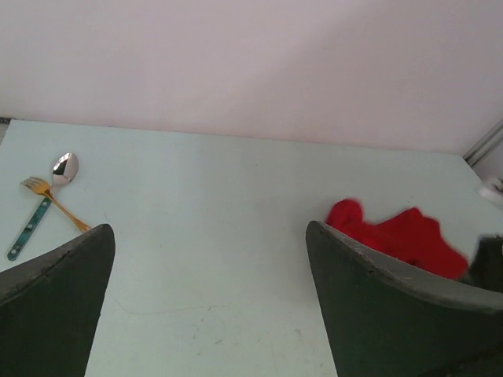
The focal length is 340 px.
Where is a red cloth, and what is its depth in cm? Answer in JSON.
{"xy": [405, 237], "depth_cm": 64.6}
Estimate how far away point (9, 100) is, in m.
0.652
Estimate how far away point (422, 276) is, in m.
0.087
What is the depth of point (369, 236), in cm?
62.5
